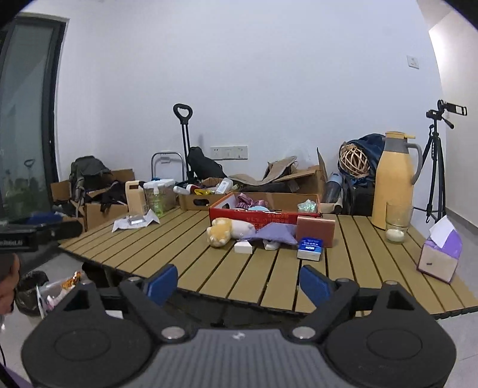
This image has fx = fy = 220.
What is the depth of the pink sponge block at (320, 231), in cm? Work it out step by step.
Physical size ≈ 9.7 cm
Endpoints: (296, 229), (334, 233)
Apparent size = sqrt((334 - 296)^2 + (233 - 229)^2) = 38 px
Depth = focal length * physical size / apparent size = 220 * 9.7 / 38 = 56.2 cm
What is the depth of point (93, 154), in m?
1.760
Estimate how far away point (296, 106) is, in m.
1.204
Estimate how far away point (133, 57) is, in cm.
136.9
